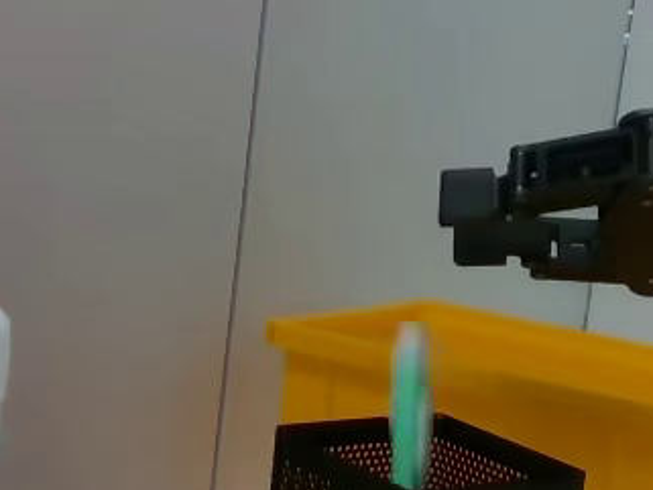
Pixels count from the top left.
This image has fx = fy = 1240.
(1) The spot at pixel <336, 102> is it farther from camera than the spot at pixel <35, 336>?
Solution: Yes
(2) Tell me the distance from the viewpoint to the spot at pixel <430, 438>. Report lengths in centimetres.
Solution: 41.3 cm
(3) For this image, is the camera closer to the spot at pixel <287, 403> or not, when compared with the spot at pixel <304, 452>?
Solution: No
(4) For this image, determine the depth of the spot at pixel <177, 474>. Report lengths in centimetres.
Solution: 58.8 cm
